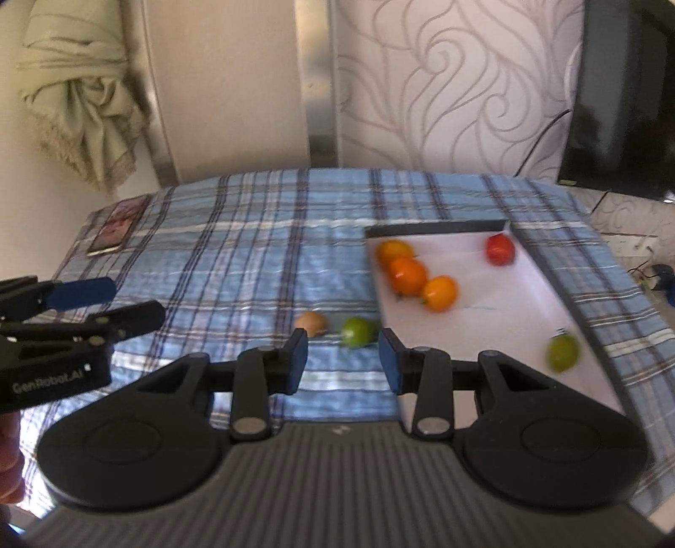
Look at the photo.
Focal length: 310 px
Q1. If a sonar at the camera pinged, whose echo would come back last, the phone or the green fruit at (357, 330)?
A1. the phone

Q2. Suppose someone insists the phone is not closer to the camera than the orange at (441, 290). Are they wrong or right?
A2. right

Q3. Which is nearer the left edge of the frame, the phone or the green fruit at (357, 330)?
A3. the phone

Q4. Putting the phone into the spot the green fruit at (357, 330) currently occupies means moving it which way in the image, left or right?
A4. right

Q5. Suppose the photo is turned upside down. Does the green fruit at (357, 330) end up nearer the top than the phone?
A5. yes

